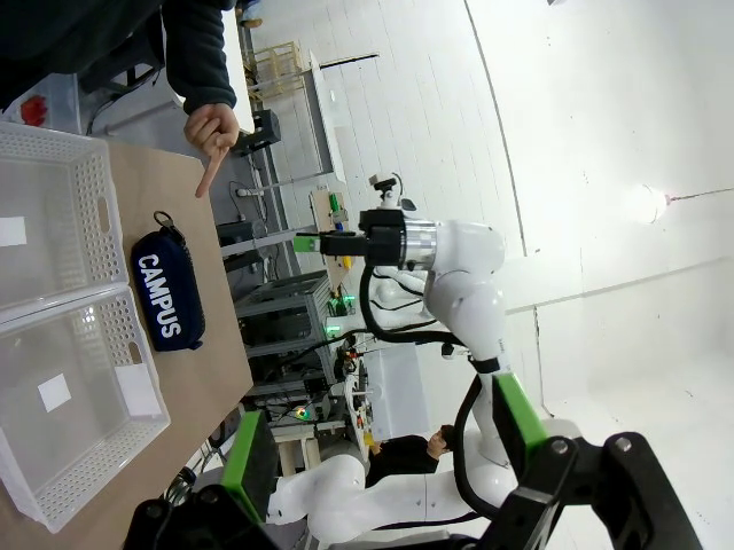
Q: Camera-to-point at (611, 424) range?
A: Depth: 3.08 m.
Q: How far is the point at (291, 154) from where the picture was taken?
A: Estimated at 3.89 m.
Q: If I drew a straight line from the point at (373, 442) to the point at (291, 154), how long would it be?
A: Around 2.77 m.
Q: Camera-to-point at (201, 267) range?
A: The camera is 0.89 m from the point at (201, 267).
Q: In this photo, does the point at (373, 442) lie less than 4 m from the point the shot was taken from? True or false?
A: True.
Q: In this picture, how far from the camera is the point at (244, 377)?
A: 1.00 m or so.
Q: Is it the case that the point at (609, 163) lies farther from the camera than the point at (145, 123)? True or false?
A: True.
Q: Judging from the image, how far is the point at (244, 377) from the point at (611, 424)?
A: Somewhere around 3.38 m.
